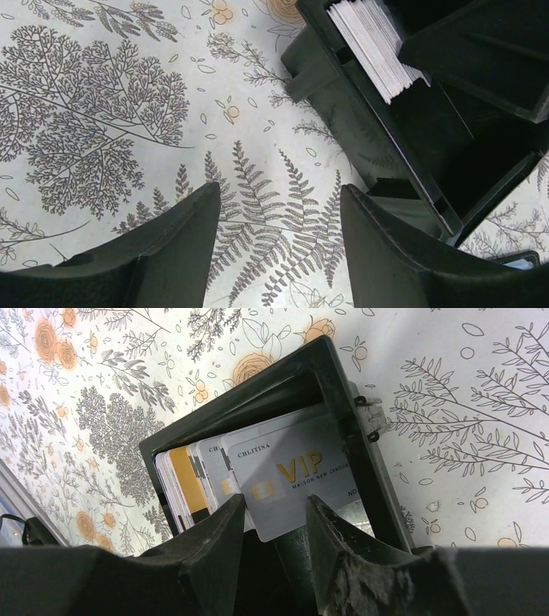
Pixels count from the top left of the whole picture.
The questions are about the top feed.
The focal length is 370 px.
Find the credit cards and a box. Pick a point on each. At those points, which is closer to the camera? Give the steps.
Credit cards: pixel (374, 46), depth: about 18.5 cm
Box: pixel (367, 142), depth: about 22.1 cm
Compare the depths: 18.5 < 22.1
Closer to the camera: credit cards
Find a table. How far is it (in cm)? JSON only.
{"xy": [50, 64], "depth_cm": 20.9}
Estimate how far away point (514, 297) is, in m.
0.043
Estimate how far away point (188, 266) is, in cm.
10.2
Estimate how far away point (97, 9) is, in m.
0.220
